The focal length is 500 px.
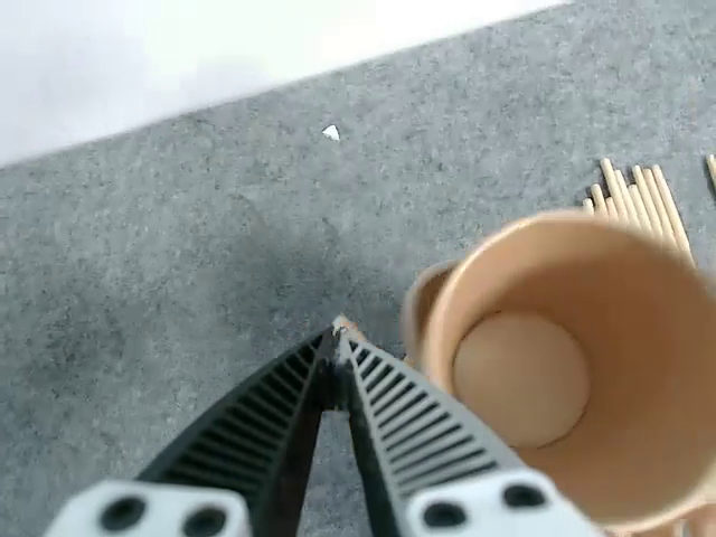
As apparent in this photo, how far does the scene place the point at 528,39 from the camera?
1.149 ft

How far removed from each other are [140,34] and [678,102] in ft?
1.099

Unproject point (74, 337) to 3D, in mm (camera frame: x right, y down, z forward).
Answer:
(-176, 43, 317)

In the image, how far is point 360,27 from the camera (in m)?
0.338

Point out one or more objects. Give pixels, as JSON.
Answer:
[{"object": "paper cups", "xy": [549, 359]}]

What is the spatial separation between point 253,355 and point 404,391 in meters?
0.214

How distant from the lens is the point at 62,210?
13.51 inches

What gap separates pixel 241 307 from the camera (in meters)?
0.314

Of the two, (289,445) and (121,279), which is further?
(121,279)

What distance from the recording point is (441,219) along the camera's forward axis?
31.9 cm

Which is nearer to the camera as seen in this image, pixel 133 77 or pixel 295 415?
pixel 295 415

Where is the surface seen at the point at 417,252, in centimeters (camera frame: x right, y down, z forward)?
(3.8, -1.0, 31.5)

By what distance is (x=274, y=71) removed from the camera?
347mm

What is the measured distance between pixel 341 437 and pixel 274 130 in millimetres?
207

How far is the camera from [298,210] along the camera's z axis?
0.330 meters

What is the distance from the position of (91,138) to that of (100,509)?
1.114 feet

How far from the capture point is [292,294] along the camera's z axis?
31.4 centimetres

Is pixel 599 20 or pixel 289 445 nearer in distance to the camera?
pixel 289 445
